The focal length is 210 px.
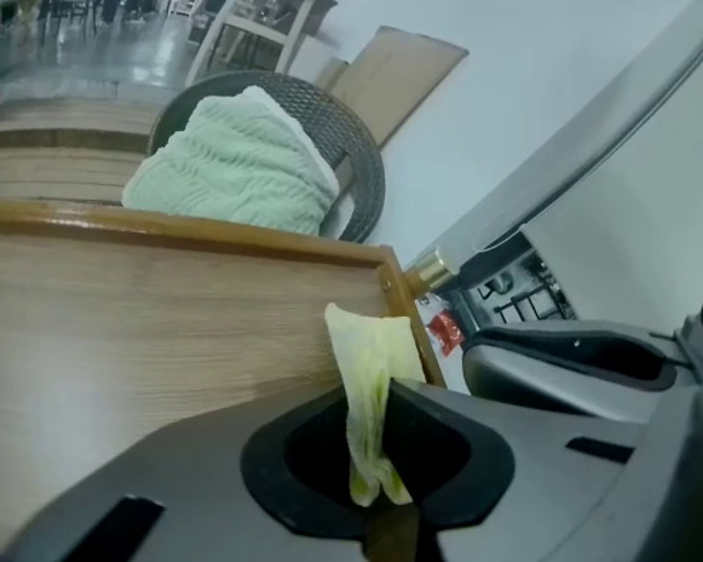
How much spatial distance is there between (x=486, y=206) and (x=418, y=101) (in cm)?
36.3

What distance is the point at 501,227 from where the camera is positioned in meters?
0.460

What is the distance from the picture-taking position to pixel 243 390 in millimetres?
82

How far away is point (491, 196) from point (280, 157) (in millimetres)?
411

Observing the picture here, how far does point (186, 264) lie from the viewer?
9.1 cm

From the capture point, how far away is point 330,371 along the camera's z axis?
107 mm

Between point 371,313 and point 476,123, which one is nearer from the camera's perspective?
point 371,313

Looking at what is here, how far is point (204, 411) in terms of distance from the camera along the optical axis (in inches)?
2.76

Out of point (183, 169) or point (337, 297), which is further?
point (183, 169)

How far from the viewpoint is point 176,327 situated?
78 millimetres

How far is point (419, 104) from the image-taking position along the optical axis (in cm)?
47.1

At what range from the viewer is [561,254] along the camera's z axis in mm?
374

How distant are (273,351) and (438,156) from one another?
51.7 cm

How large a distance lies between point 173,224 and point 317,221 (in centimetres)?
33.4

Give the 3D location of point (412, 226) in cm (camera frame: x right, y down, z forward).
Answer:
(14.3, -12.9, 48.3)

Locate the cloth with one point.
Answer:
(367, 371)

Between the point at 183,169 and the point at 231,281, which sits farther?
the point at 183,169

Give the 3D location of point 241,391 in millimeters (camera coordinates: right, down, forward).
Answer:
(-47, 47, 82)
